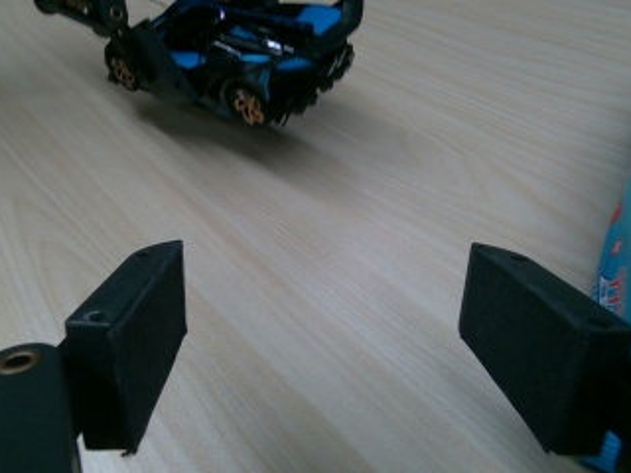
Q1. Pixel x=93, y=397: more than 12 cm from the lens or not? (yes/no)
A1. No.

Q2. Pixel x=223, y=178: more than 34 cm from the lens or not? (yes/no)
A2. No.

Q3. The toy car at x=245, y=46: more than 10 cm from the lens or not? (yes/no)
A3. Yes.

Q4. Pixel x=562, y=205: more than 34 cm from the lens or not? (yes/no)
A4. No.

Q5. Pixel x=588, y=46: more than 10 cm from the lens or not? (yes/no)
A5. Yes.

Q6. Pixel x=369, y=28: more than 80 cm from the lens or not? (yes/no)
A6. No.

